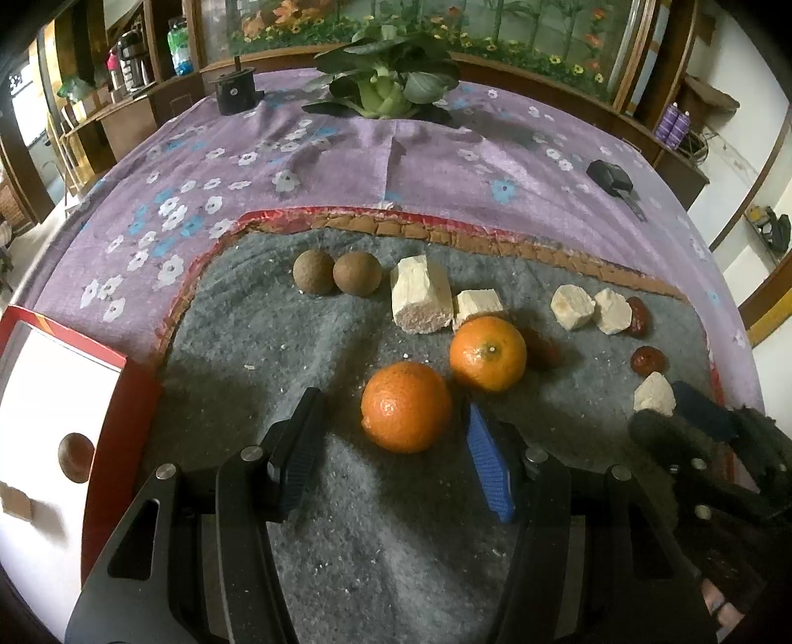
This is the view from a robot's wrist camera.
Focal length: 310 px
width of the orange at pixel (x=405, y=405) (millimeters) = 32
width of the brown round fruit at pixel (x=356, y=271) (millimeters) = 22
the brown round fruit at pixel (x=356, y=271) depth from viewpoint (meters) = 0.14
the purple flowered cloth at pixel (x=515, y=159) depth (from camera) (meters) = 0.25
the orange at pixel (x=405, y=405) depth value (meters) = 0.10
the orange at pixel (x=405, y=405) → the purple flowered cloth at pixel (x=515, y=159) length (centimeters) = 27
